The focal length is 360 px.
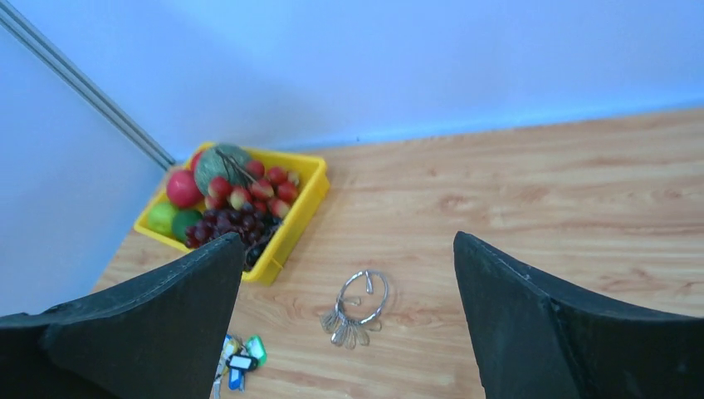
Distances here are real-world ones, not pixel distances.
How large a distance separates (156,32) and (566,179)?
0.739 meters

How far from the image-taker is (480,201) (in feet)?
1.775

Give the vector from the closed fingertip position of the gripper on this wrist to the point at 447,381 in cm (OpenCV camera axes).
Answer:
(12.2, 19.6, 26.3)

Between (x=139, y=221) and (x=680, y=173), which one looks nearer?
(x=680, y=173)

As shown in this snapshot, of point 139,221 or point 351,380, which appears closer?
point 351,380

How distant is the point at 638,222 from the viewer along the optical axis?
1.447ft

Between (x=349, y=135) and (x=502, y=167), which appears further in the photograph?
(x=349, y=135)

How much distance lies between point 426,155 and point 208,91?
1.525ft

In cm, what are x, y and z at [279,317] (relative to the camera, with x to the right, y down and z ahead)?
(-10.6, 18.4, 54.7)

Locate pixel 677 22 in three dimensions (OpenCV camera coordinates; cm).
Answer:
(41.9, -22.3, 45.2)

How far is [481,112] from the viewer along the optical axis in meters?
0.625

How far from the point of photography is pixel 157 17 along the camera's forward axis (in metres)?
0.627

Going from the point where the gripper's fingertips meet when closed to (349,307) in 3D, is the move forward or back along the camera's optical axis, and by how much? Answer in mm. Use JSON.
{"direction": "forward", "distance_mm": 364}

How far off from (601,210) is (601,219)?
1.3cm

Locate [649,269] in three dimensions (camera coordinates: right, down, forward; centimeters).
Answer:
(34.7, 8.3, 40.6)

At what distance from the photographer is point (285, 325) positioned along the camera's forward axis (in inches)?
21.00

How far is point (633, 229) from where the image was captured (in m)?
0.439

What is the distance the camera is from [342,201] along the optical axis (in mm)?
644

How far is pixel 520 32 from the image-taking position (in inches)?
19.81

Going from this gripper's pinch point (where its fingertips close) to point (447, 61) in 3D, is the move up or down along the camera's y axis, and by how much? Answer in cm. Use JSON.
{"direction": "up", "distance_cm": 23.5}

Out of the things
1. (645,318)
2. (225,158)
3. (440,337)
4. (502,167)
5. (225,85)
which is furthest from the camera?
(225,85)

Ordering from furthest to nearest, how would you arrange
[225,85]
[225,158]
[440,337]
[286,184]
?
[225,85] > [286,184] > [225,158] > [440,337]

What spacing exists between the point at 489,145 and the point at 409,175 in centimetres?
14.2

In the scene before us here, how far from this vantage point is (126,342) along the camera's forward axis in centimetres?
7.2

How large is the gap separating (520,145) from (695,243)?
24.9cm

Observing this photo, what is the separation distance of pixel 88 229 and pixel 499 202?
0.858m

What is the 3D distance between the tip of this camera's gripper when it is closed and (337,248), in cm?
44.2
